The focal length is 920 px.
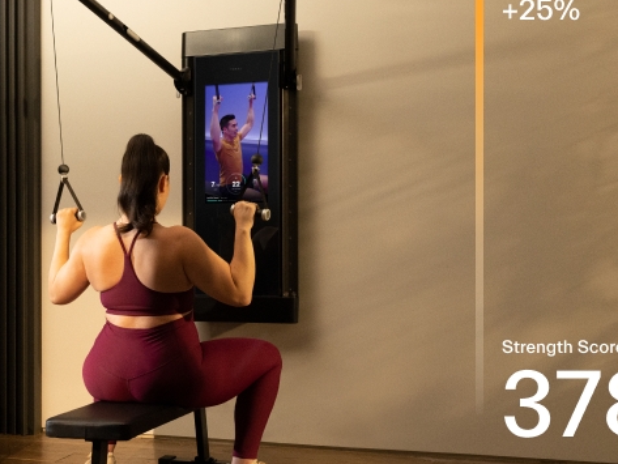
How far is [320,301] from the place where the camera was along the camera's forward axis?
4.22 m

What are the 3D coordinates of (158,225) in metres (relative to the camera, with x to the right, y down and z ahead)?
(-0.51, -0.02, 3.08)

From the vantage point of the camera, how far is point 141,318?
9.98 ft

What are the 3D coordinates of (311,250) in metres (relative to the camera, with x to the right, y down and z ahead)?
(0.01, 0.08, 4.24)

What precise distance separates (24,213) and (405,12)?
2.10 meters

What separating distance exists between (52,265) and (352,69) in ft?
5.52

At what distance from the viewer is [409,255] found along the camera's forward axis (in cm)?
412

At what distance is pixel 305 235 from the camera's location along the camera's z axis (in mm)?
4243

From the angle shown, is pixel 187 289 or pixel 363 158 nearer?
pixel 187 289

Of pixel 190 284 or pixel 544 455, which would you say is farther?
pixel 544 455

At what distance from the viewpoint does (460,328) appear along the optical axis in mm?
4048

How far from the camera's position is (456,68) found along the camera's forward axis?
13.3ft

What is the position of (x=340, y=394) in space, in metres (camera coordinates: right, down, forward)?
(0.14, 0.74, 4.20)

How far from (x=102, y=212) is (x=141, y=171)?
1555 mm

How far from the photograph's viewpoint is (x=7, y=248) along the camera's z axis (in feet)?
14.9

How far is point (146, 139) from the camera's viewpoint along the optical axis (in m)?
3.07

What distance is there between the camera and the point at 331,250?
4.21 m

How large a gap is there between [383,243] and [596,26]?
1301mm

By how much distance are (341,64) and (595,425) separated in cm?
193

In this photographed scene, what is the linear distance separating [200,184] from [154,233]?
4.07 ft
